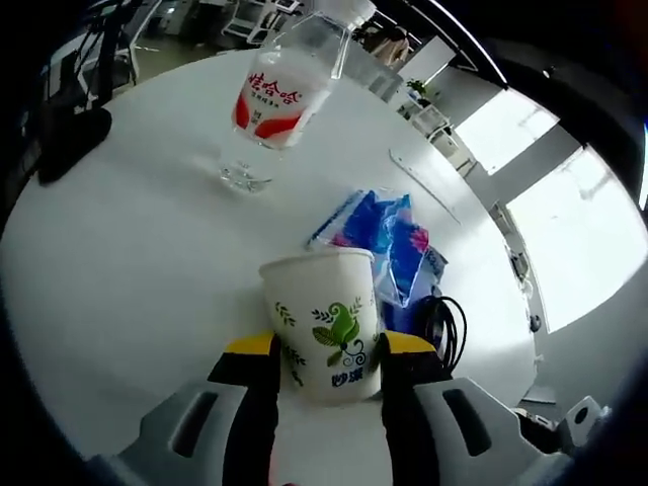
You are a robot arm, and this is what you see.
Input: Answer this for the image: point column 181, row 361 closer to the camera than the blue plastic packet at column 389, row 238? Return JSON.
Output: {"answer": true}
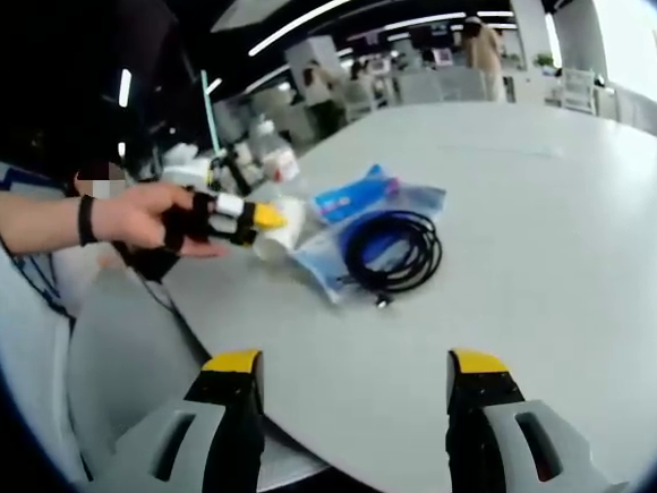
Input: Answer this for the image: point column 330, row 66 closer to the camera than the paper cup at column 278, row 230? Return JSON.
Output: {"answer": false}
